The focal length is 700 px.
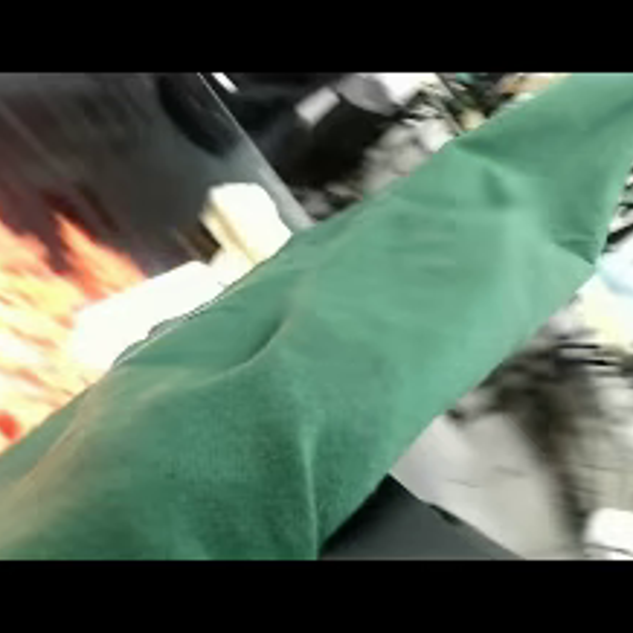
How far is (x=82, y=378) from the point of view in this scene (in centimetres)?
69.8

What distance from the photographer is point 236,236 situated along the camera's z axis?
1001 mm

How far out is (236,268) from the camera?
1.007m

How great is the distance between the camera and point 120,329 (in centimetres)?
77.7

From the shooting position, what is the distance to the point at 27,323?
685 millimetres

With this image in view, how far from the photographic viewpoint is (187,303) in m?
0.887

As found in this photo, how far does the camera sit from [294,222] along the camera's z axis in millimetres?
1233
